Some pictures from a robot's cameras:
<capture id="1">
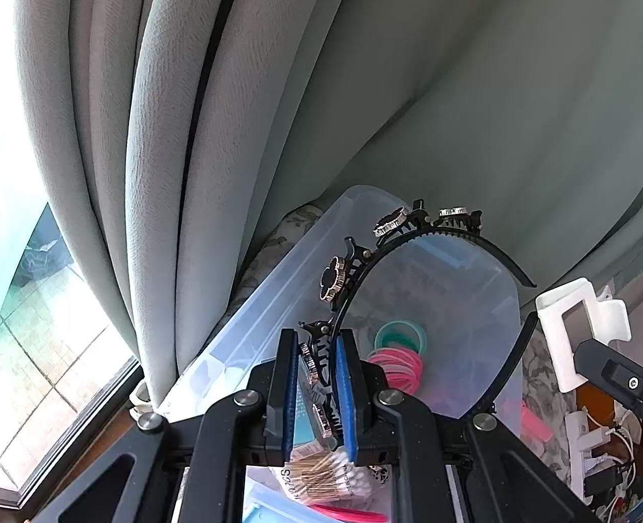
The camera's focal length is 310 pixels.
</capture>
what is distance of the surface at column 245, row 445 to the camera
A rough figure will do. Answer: The range from the camera to the surface at column 245, row 445 is 6 centimetres.
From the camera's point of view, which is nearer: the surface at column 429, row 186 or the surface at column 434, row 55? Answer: Of the surface at column 429, row 186 and the surface at column 434, row 55, the camera is closer to the surface at column 434, row 55.
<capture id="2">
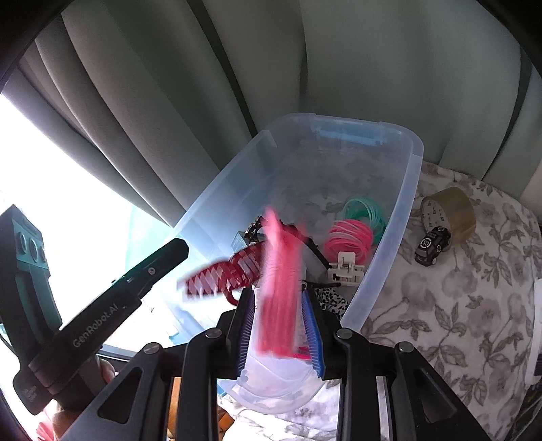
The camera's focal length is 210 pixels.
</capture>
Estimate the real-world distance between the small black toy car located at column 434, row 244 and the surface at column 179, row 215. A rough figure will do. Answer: Measured point to point, the small black toy car located at column 434, row 244 and the surface at column 179, row 215 are 36 centimetres apart.
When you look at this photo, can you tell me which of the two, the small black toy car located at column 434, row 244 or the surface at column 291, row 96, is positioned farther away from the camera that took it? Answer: Given the small black toy car located at column 434, row 244 and the surface at column 291, row 96, the farther one from the lens is the surface at column 291, row 96.
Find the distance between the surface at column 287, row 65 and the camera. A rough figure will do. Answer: From where the picture was taken, the surface at column 287, row 65 is about 26 centimetres away.
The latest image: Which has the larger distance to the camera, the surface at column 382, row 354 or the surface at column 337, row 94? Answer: Comparing the surface at column 382, row 354 with the surface at column 337, row 94, the object at greater depth is the surface at column 337, row 94.
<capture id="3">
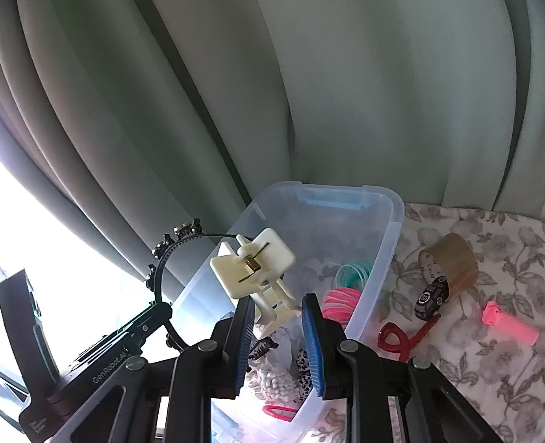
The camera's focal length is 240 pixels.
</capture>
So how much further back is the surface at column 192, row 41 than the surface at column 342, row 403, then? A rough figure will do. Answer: With the surface at column 342, row 403 set to zero depth, the surface at column 192, row 41 sits at 4 centimetres.
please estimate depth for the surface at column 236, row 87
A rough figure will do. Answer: The depth of the surface at column 236, row 87 is 33 centimetres.
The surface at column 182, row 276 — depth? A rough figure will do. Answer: The distance from the camera to the surface at column 182, row 276 is 32 centimetres.
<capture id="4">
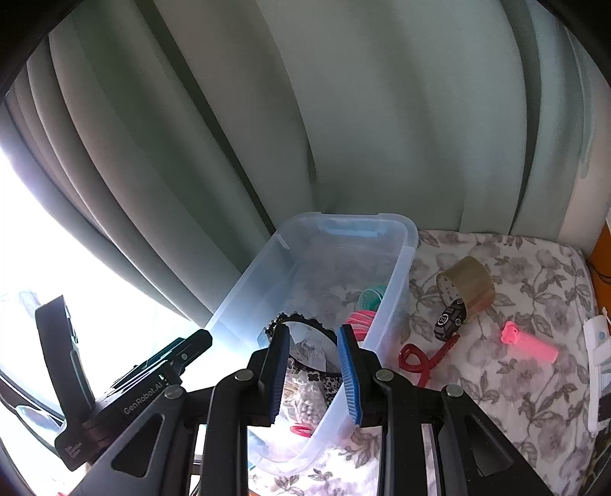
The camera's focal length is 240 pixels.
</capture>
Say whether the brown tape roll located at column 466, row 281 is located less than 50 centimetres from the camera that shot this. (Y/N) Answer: Y
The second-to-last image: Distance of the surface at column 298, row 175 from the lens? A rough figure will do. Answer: Relative to the camera, the surface at column 298, row 175 sits at a depth of 48 centimetres.
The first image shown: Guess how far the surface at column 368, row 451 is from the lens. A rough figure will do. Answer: The surface at column 368, row 451 sits 6 centimetres from the camera.
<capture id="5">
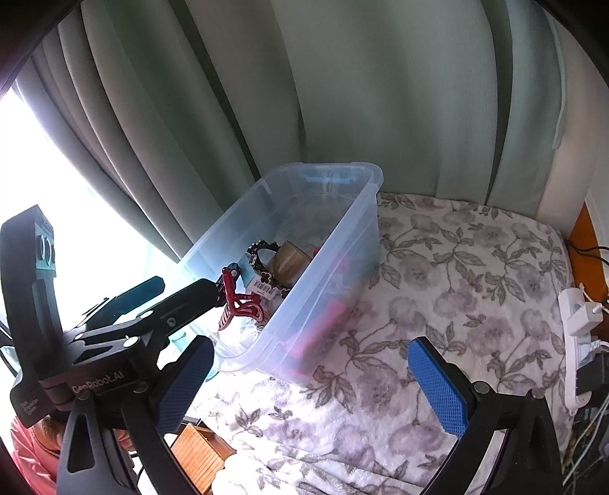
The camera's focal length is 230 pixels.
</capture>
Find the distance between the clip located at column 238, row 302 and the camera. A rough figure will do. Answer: In this image, the depth of the clip located at column 238, row 302 is roughly 31 centimetres.
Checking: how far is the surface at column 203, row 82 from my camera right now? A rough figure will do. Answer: The surface at column 203, row 82 lies at roughly 29 centimetres from the camera.
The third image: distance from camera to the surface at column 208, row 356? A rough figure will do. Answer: The depth of the surface at column 208, row 356 is 7 centimetres.
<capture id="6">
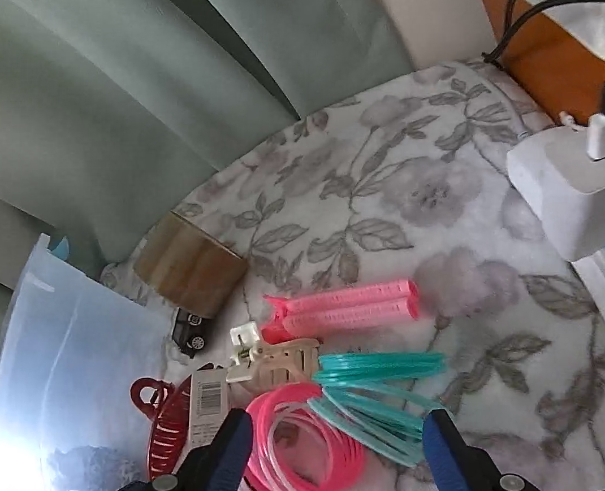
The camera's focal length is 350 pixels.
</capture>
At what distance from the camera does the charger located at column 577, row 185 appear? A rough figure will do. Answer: The camera's distance to the charger located at column 577, row 185 comes out to 9 centimetres.
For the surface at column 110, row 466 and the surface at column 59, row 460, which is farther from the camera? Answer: Ranking the surface at column 110, row 466 and the surface at column 59, row 460 by depth, the farther comes out as the surface at column 110, row 466.
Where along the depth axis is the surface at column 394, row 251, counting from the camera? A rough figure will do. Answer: The camera depth at the surface at column 394, row 251 is 21 centimetres.
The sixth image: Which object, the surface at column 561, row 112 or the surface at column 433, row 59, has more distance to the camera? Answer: Of the surface at column 561, row 112 and the surface at column 433, row 59, the camera is farther from the surface at column 433, row 59.
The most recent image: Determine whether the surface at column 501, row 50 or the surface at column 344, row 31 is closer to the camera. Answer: In the depth comparison of the surface at column 501, row 50 and the surface at column 344, row 31, the closer one is the surface at column 501, row 50.
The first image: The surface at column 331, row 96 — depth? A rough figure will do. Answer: The estimated depth of the surface at column 331, row 96 from the camera is 29 centimetres.
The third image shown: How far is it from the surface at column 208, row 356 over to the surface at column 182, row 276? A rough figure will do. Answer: Measured point to point, the surface at column 208, row 356 and the surface at column 182, row 276 are 28 centimetres apart.
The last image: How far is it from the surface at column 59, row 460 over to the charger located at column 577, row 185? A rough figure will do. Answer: The charger located at column 577, row 185 lies at a distance from the surface at column 59, row 460 of about 35 centimetres.
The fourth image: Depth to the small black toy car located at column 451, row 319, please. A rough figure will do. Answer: The camera's distance to the small black toy car located at column 451, row 319 comes out to 28 centimetres.
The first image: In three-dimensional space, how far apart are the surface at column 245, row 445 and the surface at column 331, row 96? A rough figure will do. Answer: The straight-line distance between the surface at column 245, row 445 and the surface at column 331, row 96 is 32 centimetres.
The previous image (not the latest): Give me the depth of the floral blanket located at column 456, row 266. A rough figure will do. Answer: The range from the camera to the floral blanket located at column 456, row 266 is 32 centimetres.
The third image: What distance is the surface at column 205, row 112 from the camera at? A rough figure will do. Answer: The z-distance from the camera to the surface at column 205, row 112 is 37 centimetres.
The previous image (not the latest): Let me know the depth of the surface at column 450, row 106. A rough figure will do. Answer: The z-distance from the camera to the surface at column 450, row 106 is 24 centimetres.
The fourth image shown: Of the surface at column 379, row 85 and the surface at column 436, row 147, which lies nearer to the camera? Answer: Of the surface at column 379, row 85 and the surface at column 436, row 147, the camera is closer to the surface at column 379, row 85.
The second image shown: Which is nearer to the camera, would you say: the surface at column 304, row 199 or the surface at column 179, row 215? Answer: The nearer to the camera, of the surface at column 304, row 199 and the surface at column 179, row 215, is the surface at column 179, row 215.
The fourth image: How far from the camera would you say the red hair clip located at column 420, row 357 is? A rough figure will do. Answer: The range from the camera to the red hair clip located at column 420, row 357 is 27 centimetres.
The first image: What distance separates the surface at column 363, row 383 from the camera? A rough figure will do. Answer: The estimated depth of the surface at column 363, row 383 from the camera is 8 centimetres.
